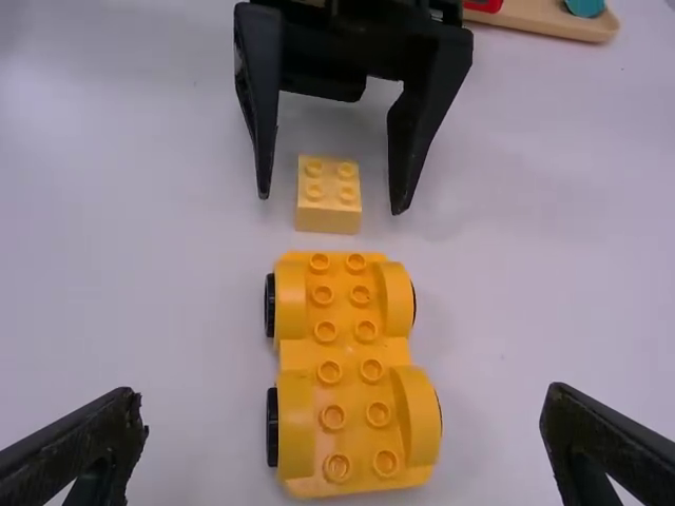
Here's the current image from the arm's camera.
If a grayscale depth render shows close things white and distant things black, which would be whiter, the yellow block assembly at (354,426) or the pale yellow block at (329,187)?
the yellow block assembly
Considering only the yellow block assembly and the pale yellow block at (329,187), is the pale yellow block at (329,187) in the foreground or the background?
the background
